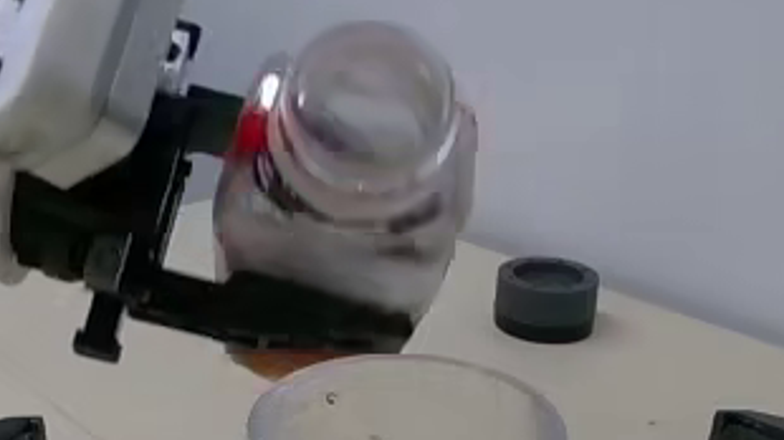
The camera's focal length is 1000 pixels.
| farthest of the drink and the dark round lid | The dark round lid. |
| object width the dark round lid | 0.062 metres. |
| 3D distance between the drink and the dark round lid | 0.416 metres. |
